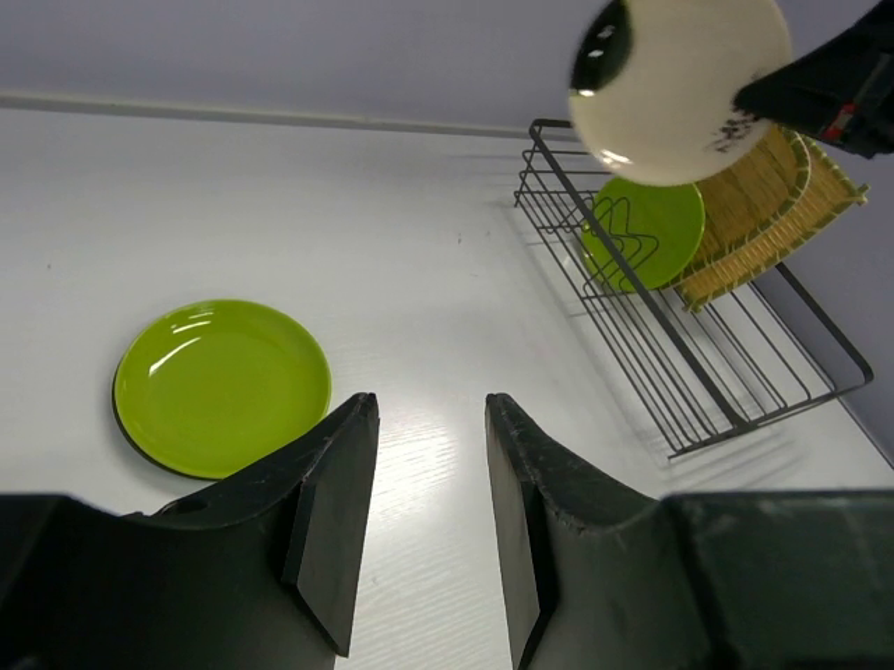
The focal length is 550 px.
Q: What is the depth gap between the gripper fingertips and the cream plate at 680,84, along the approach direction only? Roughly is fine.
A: Approx. 12 in.
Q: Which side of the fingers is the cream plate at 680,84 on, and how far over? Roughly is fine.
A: Estimate: 7 in to the right.
